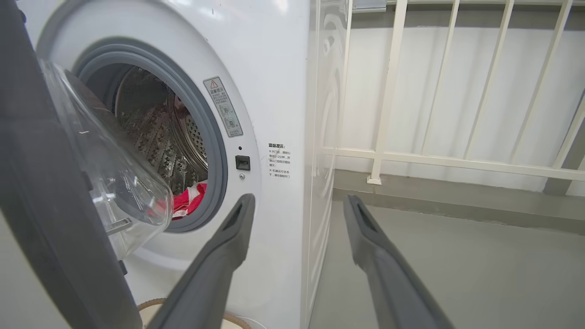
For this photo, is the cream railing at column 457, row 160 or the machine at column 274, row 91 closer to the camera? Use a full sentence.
Of the cream railing at column 457, row 160 and the machine at column 274, row 91, nearest the camera position is the machine.

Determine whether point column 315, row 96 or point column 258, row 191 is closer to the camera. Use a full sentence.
Comparing point column 315, row 96 and point column 258, row 191, the smaller distance from the camera belongs to point column 315, row 96.

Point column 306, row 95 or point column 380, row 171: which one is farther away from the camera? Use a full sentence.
Of point column 306, row 95 and point column 380, row 171, the more remote from the camera is point column 380, row 171.

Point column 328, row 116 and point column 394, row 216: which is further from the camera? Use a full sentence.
Looking at point column 328, row 116 and point column 394, row 216, the one further back is point column 394, row 216.

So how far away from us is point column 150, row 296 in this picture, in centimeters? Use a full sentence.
Looking through the camera, point column 150, row 296 is about 55.1 cm away.

